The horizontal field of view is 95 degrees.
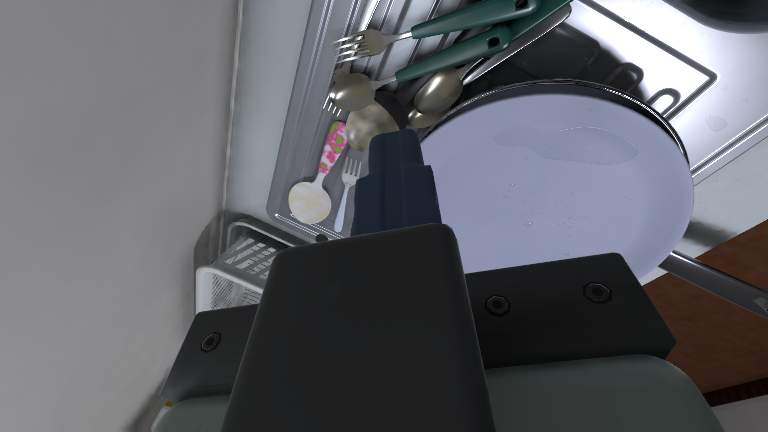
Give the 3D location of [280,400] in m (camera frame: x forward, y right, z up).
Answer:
(0.041, -0.012, -0.021)

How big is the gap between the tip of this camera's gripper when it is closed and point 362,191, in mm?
42

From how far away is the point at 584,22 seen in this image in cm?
30.3

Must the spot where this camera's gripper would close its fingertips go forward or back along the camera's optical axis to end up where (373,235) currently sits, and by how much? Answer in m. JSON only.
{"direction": "back", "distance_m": 0.099}

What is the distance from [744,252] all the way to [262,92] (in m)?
1.894

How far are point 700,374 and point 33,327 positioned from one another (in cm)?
282.0

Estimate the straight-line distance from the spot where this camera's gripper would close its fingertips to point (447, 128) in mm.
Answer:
170

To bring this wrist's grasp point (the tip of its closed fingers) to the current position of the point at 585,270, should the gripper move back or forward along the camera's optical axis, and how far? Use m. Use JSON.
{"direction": "back", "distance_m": 0.088}

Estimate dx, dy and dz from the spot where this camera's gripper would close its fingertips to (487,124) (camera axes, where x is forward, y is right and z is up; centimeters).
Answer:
(15.3, 8.4, 5.5)

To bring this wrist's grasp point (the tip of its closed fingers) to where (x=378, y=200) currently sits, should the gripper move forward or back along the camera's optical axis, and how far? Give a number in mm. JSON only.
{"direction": "back", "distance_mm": 42}

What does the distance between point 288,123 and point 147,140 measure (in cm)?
16.1

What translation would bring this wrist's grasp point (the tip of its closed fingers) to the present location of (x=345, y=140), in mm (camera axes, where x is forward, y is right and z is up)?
(277, -54, 67)

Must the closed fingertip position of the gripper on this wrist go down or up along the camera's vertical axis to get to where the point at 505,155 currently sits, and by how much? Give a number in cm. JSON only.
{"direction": "up", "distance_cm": 3.1}

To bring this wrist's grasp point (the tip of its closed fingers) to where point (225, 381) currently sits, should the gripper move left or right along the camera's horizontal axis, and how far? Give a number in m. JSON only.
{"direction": "left", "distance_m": 0.038}

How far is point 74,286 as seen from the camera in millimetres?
314

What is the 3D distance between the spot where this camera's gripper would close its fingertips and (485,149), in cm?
19.6

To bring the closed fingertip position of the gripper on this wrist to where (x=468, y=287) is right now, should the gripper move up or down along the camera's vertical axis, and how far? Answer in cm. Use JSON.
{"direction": "down", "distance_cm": 4.0}

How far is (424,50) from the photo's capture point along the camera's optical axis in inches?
13.75

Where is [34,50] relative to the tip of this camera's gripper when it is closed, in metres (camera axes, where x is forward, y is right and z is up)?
(0.034, -0.196, 0.064)

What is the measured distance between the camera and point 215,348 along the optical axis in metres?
0.075
